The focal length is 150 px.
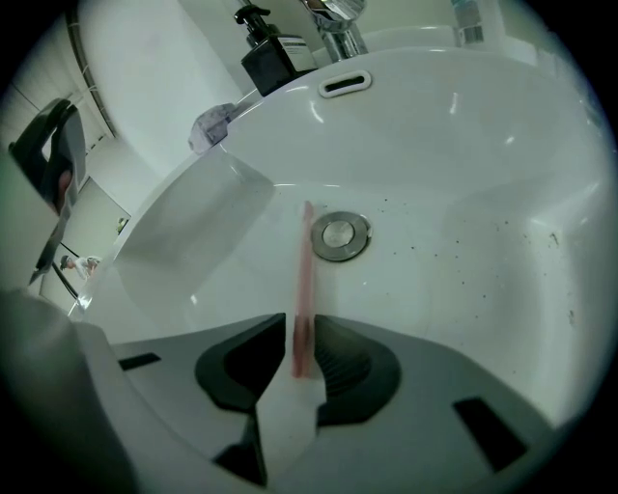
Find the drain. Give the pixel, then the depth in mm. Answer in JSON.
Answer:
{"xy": [338, 236], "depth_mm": 147}

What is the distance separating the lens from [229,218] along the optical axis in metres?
0.255

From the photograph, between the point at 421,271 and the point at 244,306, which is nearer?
the point at 421,271

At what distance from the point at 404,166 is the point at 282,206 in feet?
0.529

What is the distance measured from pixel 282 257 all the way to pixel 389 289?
0.369ft

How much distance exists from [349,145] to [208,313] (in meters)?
0.265

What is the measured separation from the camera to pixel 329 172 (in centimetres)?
17.0

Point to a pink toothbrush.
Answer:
(304, 281)

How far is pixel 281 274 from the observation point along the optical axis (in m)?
0.153

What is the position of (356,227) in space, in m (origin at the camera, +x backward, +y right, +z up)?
(-0.144, 0.055, 0.020)

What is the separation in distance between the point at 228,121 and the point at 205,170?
4.61 inches

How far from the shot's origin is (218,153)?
26.0 cm

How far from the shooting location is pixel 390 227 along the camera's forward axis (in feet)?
0.417

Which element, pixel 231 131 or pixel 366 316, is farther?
pixel 231 131

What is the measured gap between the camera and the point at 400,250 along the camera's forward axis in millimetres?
114

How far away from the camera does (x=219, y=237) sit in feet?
0.774

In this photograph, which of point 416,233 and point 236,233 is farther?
point 236,233

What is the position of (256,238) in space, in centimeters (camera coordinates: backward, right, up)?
(-19.8, -6.5, 1.2)

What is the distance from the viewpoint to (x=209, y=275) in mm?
199
